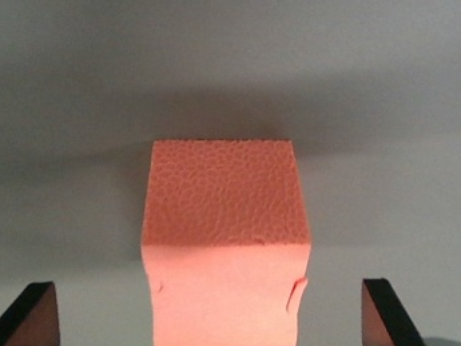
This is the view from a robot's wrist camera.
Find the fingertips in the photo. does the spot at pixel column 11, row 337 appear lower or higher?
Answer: lower
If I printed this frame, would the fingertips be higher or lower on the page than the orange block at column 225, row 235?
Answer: lower
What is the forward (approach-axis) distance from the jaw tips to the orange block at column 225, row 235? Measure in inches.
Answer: 0.8
